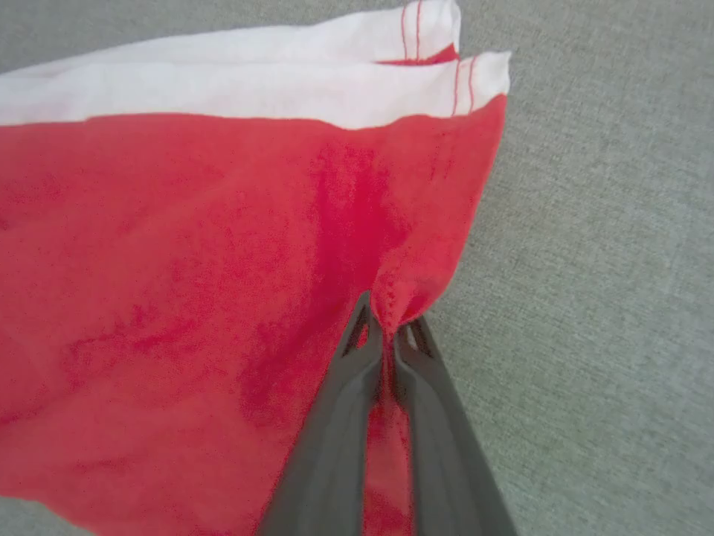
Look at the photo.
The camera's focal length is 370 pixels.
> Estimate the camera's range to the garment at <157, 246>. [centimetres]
12.0 cm
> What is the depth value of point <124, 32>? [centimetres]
15.2 cm
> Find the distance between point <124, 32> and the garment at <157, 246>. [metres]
0.103 m
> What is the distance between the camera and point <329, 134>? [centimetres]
12.2 cm
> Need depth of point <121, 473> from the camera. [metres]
0.115 m
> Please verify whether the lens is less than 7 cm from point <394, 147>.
no
